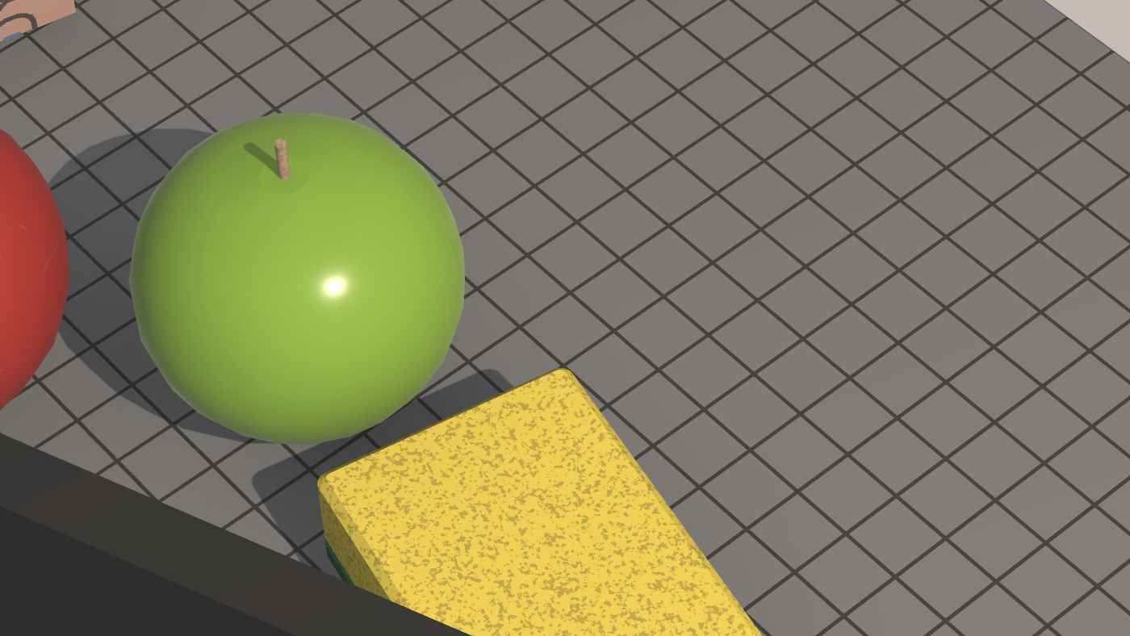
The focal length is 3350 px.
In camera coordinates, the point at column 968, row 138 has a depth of 810mm.
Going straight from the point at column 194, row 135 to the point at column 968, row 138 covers 188mm.
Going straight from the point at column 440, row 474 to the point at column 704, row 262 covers 105mm.
